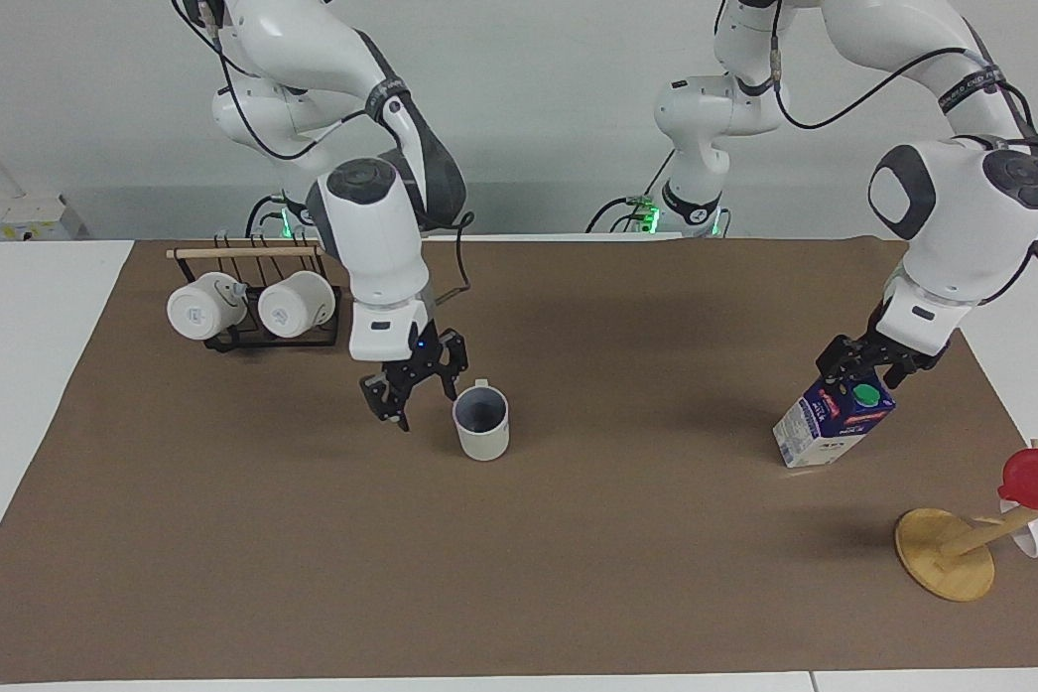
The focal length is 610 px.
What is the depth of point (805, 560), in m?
0.876
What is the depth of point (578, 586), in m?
0.848
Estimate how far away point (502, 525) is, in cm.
89.9
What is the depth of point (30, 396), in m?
1.009
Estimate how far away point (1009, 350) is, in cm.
111.5
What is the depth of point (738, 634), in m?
0.816
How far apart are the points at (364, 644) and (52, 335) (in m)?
0.800
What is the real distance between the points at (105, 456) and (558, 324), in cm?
77.0
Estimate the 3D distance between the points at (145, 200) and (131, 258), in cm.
83.1
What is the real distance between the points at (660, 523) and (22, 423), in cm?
101.8
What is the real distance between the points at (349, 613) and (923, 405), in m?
0.982
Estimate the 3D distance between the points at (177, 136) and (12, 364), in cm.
92.5
